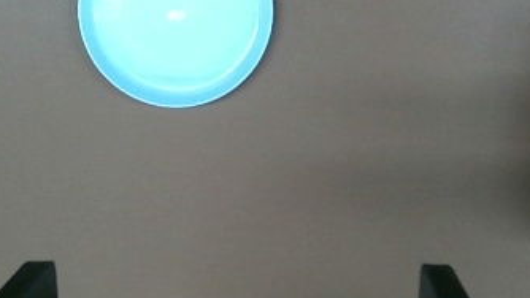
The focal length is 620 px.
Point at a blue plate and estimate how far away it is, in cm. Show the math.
Pixel: (173, 0)
Edge pixels: (78, 10), (272, 10)
Apparent size = 272 - 78 = 194 px
Actual size: about 18.4 cm
Distance = focal length * actual size / apparent size = 620 * 18.4 / 194 = 58.8 cm
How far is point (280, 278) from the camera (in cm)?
62.8
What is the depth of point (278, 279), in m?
0.628
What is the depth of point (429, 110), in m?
0.620
